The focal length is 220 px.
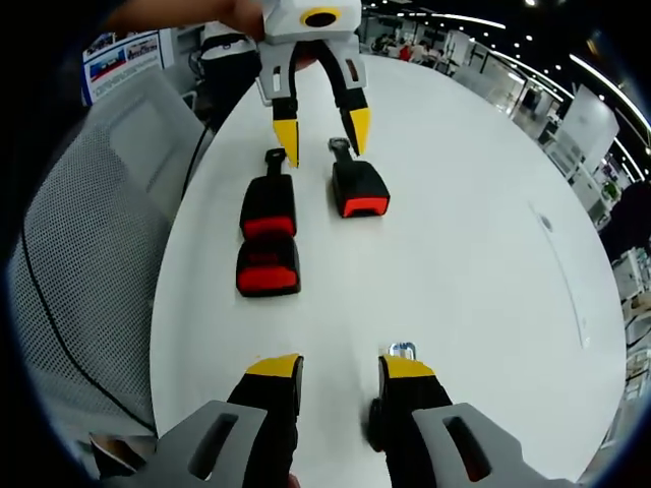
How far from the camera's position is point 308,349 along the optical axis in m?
0.16

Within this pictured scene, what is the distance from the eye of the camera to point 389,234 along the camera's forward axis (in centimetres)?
22.0

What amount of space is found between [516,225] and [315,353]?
34.7 centimetres

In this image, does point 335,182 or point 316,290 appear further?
point 335,182

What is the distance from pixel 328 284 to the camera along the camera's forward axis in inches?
7.40

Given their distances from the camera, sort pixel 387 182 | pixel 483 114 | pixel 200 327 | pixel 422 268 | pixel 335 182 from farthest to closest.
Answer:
pixel 483 114, pixel 387 182, pixel 335 182, pixel 422 268, pixel 200 327

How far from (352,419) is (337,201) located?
0.681 ft

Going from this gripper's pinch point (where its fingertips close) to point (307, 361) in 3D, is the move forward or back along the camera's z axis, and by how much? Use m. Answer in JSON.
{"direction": "forward", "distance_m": 0.028}

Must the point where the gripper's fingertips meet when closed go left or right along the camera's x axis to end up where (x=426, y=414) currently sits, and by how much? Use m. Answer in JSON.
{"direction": "right", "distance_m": 0.028}

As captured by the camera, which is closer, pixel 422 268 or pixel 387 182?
pixel 422 268

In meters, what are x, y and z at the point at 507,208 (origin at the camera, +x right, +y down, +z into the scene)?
(0.292, -0.073, 0.269)

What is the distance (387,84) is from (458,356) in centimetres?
75.0

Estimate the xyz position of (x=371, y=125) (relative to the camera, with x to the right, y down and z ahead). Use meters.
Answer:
(0.073, -0.234, 0.345)

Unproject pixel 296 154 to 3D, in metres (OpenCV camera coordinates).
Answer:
(-0.033, -0.092, 0.185)

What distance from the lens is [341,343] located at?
0.535 ft

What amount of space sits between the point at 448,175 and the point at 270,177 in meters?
0.26

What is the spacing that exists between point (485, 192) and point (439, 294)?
22.3 centimetres

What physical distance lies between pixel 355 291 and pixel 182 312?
0.16 metres

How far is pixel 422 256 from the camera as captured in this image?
0.21 metres

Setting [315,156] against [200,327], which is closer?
[200,327]

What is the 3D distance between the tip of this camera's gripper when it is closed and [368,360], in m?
0.05

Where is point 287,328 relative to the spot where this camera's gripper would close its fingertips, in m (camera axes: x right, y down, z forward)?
(-0.041, 0.000, 0.040)

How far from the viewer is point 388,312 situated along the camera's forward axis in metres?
0.18

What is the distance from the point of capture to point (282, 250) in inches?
6.62

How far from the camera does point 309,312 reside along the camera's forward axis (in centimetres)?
17.4

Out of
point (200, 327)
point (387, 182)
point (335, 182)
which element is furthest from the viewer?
point (387, 182)

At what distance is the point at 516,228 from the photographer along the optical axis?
250mm
